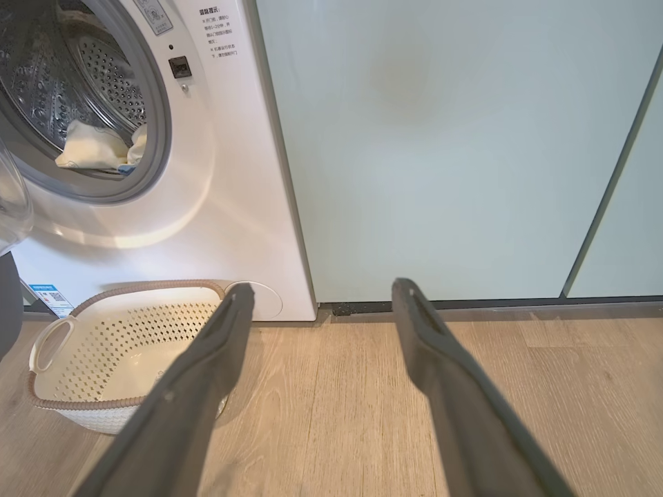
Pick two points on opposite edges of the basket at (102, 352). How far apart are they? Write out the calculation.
Physical size ≈ 25.0 cm
Endpoints: (56, 410), (161, 281)
Apparent size = √((161 − 56)² + (410 − 281)²) = 166 px
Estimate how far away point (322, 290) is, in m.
0.602
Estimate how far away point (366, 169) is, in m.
0.443
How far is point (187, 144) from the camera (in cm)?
46.4
